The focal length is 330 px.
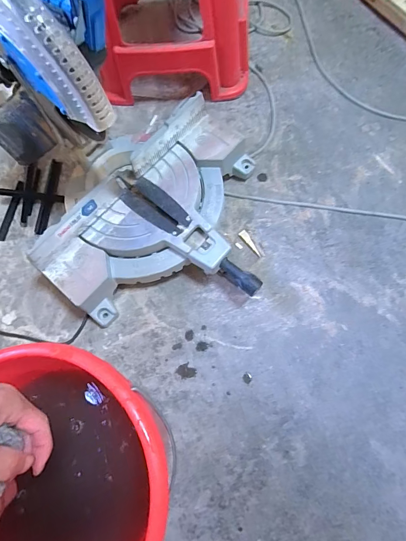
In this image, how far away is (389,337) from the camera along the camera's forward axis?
0.667 m

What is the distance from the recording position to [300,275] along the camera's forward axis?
721 mm

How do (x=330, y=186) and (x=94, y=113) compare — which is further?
(x=330, y=186)

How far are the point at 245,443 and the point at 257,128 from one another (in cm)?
73.6

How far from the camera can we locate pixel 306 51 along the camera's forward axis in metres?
0.955

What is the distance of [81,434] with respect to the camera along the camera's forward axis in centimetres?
46.6

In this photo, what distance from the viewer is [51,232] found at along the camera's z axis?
61.6cm

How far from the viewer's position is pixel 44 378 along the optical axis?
1.583 ft

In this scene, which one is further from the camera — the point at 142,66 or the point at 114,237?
the point at 142,66

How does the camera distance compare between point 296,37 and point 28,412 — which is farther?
point 296,37

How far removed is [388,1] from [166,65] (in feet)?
2.282

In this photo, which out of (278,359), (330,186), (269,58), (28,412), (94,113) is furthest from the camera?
(269,58)

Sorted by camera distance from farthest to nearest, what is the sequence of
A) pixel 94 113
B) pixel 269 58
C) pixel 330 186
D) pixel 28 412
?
pixel 269 58 > pixel 330 186 > pixel 94 113 > pixel 28 412

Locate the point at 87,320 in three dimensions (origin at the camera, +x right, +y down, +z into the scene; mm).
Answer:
(-243, 104, 700)

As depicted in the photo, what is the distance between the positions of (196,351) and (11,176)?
650 millimetres

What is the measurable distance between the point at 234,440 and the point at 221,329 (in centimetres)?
20.8

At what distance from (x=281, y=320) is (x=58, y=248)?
1.536 feet

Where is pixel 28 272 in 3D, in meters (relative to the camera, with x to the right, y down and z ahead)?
(-0.393, 0.005, 0.748)

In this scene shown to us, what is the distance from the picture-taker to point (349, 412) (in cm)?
62.3

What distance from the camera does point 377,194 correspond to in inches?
30.80

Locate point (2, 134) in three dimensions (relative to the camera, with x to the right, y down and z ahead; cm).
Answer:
(-38.8, -26.3, 64.4)

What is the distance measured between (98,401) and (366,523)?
1.623 ft

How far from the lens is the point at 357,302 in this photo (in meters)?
0.695
